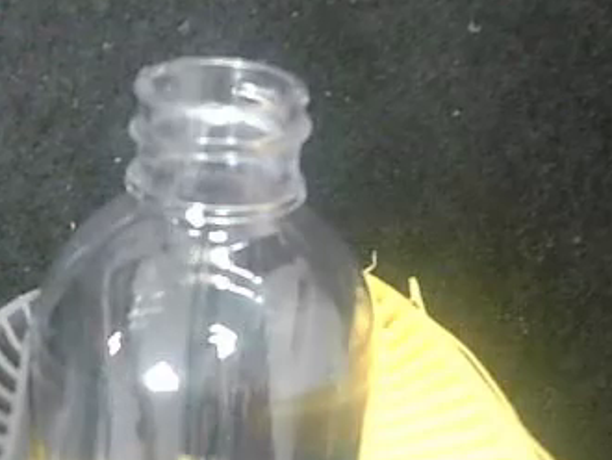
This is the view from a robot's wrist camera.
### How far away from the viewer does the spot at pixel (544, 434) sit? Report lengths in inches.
Roughly 6.4 inches

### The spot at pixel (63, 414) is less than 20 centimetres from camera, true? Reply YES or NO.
YES

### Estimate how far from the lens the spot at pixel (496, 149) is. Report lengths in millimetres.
Roughly 138 millimetres

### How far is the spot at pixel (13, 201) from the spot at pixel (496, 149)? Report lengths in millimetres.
Roughly 77 millimetres

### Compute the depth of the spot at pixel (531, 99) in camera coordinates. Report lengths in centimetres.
Roughly 13.6 centimetres

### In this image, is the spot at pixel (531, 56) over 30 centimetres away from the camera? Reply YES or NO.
NO

